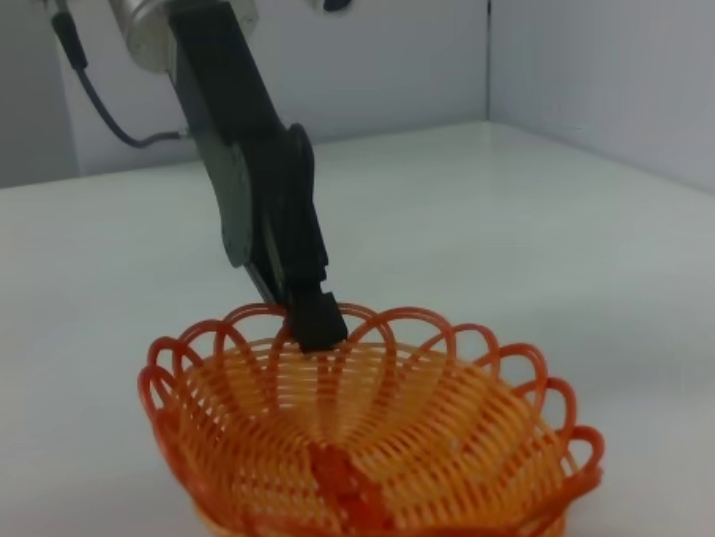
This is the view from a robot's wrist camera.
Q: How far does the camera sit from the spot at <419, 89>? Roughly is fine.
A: 36 inches
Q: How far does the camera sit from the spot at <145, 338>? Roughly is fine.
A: 20 inches
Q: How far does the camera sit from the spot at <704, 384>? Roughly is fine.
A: 17 inches
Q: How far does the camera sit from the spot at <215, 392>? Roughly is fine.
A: 14 inches
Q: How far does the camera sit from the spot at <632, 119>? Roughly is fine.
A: 30 inches
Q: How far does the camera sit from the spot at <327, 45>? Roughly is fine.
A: 34 inches
